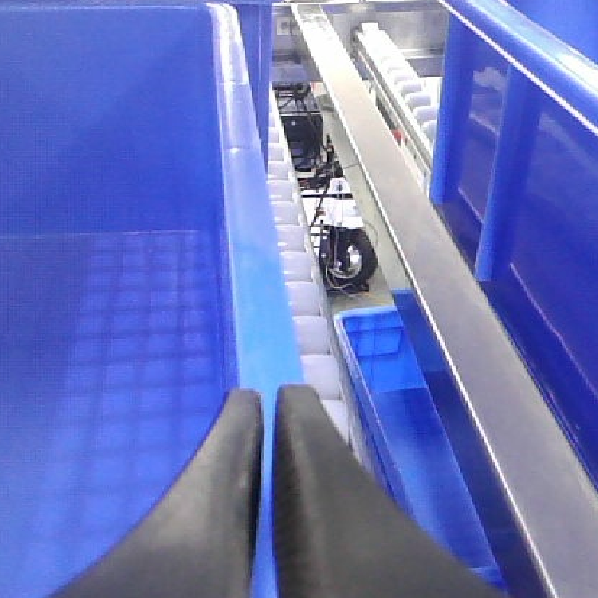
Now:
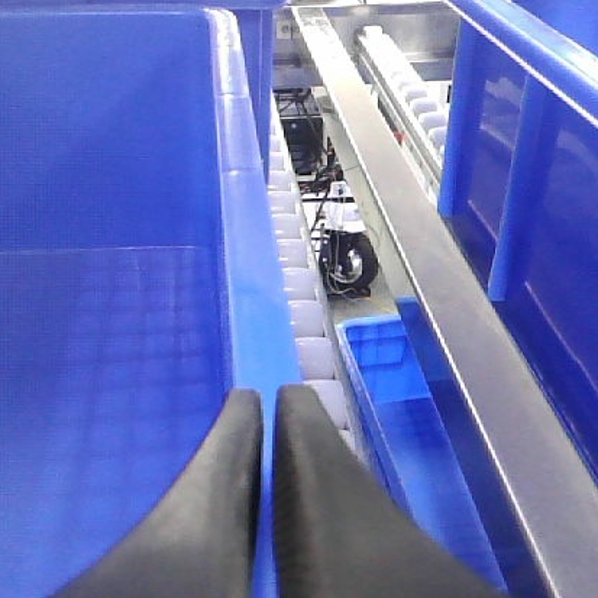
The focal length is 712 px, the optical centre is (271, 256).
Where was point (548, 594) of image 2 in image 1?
[522, 542]
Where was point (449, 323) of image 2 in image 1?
[438, 300]
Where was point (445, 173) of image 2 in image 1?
[436, 160]
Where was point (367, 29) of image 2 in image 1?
[364, 26]
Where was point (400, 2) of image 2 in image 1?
[397, 0]
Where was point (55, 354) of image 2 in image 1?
[63, 331]
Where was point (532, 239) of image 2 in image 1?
[516, 223]
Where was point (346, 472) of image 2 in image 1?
on the gripper
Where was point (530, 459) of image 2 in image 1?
[509, 423]
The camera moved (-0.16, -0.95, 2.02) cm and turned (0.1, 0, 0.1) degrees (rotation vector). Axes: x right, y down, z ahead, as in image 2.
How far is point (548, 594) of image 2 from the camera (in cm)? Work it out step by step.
In image 1: (522, 542)
Lens distortion: small
Corrected for the turn = (522, 542) rotated by (-0.1, 0, -0.1) degrees = (523, 543)
Disparity in y = 543 − 594 = -51 px
Pixels from centre = 543 − 256 = 287 px
Depth = (focal length × move down − pixels from centre × move ahead) / disparity = (712 × (-0.95) − 287 × 2.02) / (-51) = (-676.4 − 579.74) / (-51) = -1256.14 / (-51) = 24.6 cm
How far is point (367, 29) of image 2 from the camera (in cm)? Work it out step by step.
In image 1: (364, 26)
Lens distortion: small
Corrected for the turn = (364, 26) rotated by (-0.1, 0, -0.1) degrees = (364, 27)
Disparity in x = 364 − 367 = -3 px, too small to triangulate
Depth ≈ 88.0 cm
